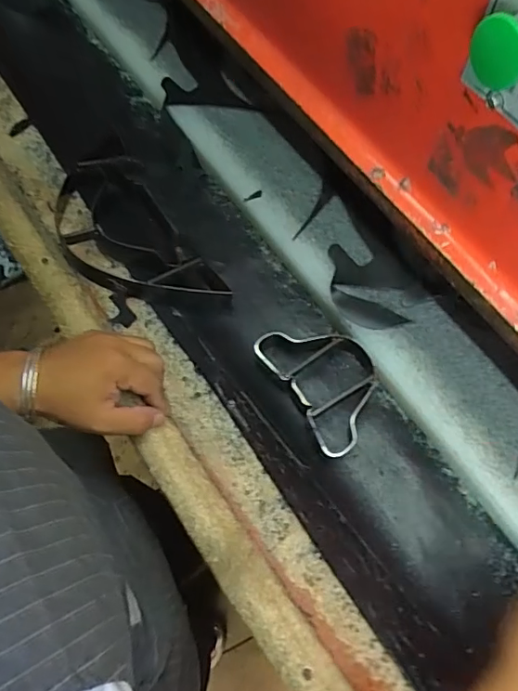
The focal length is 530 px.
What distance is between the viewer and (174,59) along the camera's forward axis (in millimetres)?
614

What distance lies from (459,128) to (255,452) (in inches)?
12.31

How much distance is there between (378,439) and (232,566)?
17.9 cm

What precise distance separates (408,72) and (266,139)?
207 mm

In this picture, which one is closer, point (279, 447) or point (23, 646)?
point (23, 646)

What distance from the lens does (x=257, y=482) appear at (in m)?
0.48

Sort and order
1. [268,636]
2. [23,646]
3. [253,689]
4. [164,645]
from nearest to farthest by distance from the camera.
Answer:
1. [23,646]
2. [268,636]
3. [164,645]
4. [253,689]

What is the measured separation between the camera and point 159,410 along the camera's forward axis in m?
0.46

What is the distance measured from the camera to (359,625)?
1.427 ft

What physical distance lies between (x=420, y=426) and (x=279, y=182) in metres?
0.29

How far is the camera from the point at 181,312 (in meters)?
0.54

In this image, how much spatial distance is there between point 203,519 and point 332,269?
271 millimetres

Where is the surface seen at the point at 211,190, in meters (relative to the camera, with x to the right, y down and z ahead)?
(-0.054, -0.174, 0.596)

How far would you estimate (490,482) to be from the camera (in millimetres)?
457

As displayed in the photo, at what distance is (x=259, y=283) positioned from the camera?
0.56 metres

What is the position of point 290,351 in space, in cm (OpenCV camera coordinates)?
(3.1, 0.6, 53.6)

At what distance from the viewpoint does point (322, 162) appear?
595 millimetres

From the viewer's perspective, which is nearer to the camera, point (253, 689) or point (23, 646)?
point (23, 646)

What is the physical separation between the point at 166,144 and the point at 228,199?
0.350 feet

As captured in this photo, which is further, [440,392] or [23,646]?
[440,392]

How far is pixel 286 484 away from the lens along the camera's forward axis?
46.9 cm

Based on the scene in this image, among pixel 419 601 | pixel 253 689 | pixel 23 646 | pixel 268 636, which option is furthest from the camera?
pixel 253 689

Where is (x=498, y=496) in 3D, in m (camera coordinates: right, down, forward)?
(0.205, 0.129, 0.454)
